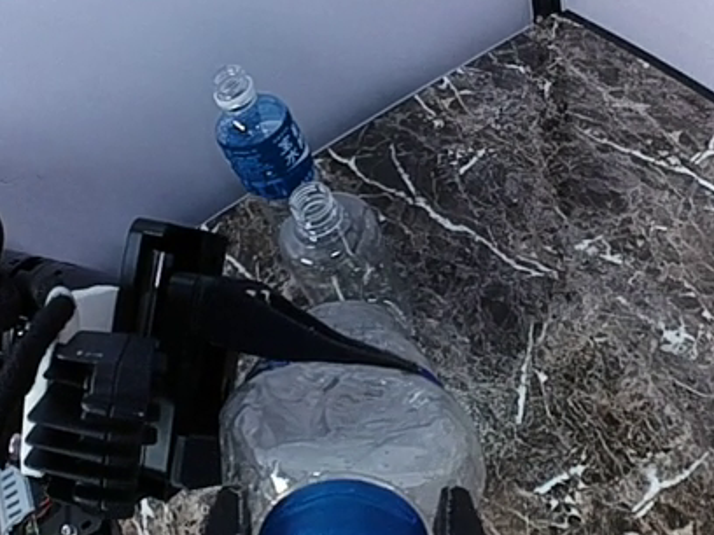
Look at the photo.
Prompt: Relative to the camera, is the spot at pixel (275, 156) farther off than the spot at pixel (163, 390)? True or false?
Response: True.

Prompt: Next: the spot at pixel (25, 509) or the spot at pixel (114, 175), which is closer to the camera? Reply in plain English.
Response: Of the spot at pixel (25, 509) and the spot at pixel (114, 175), the lower depth value goes to the spot at pixel (25, 509).

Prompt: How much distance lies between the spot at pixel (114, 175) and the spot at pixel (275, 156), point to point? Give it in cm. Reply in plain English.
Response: The distance from the spot at pixel (114, 175) to the spot at pixel (275, 156) is 23.5 cm.

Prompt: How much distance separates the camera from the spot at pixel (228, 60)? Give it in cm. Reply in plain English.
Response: The distance from the camera to the spot at pixel (228, 60) is 57.5 cm.

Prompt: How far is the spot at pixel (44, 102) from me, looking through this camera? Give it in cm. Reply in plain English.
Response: In camera coordinates, the spot at pixel (44, 102) has a depth of 50.1 cm.

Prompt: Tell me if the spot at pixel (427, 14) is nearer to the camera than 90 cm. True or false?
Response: True.

